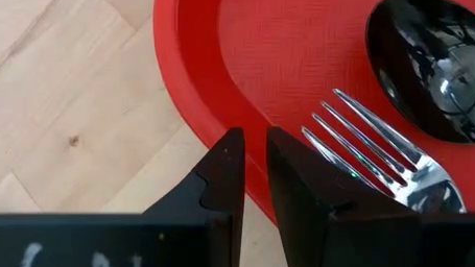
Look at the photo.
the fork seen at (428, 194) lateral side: Right.
